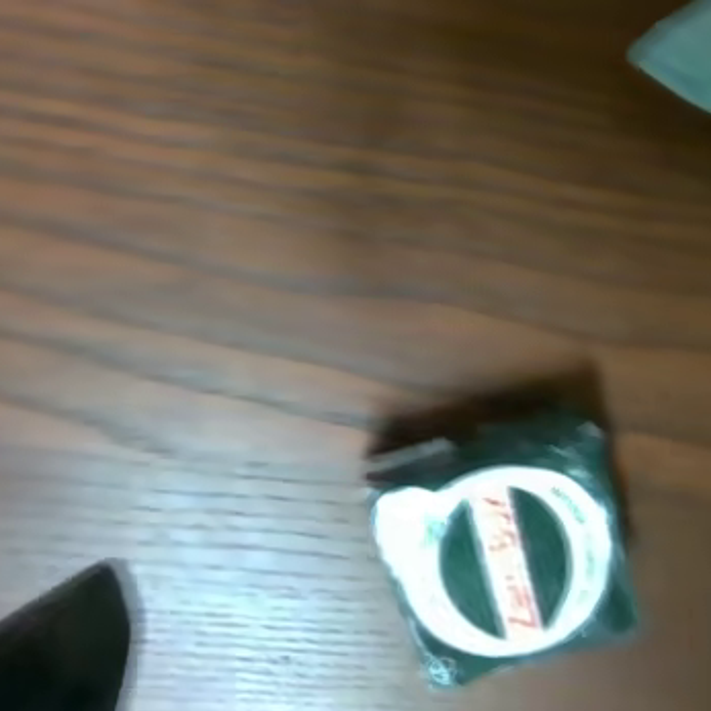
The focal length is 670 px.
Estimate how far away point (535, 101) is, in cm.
17.4
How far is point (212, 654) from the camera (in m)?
0.198
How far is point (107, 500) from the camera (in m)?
0.185
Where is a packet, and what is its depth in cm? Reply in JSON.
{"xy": [498, 539], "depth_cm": 17.4}
